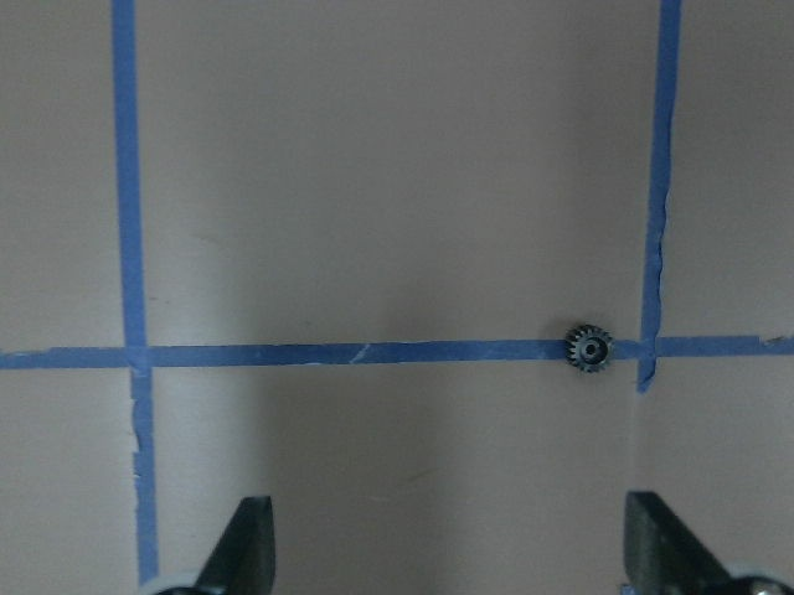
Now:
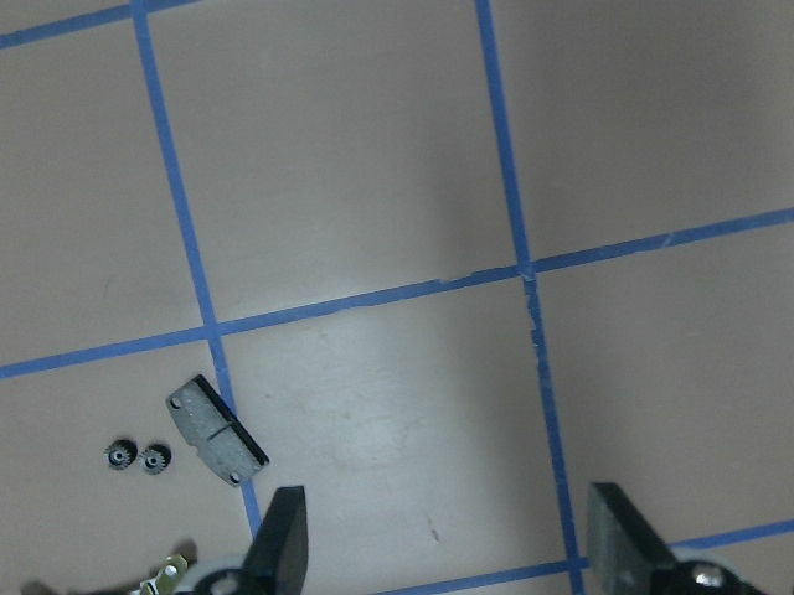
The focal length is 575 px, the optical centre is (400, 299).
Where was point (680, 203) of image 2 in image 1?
[387, 304]
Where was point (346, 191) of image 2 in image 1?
out of view
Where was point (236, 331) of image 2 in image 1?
out of view
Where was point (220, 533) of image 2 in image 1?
out of view
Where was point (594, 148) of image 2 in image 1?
[269, 193]
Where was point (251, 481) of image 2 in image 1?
out of view
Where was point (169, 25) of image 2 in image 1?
out of view
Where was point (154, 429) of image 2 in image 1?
out of view
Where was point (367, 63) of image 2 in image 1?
out of view
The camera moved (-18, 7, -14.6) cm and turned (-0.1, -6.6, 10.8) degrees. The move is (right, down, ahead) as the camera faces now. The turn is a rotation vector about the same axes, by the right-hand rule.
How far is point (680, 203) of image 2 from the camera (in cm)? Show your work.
Same point in image 1: (387, 304)
Lens distortion: small
With the camera's turn undone = (387, 304) rotated by (0.1, 6.6, -10.8) degrees = (454, 299)
Parallax in x = 454 - 680 = -226 px
Pixels from centre = 454 - 400 = 54 px
Depth = (focal length * move right - pixels from centre * move ahead) / parallax = (575 * (-18) - 54 * (-14.6)) / (-226) = (-10350 - (-788.4)) / (-226) = -9561.6 / (-226) = 42.3 cm
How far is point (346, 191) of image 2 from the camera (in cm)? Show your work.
Same point in image 1: out of view, so can't triangulate
Estimated depth ≈ 42.7 cm
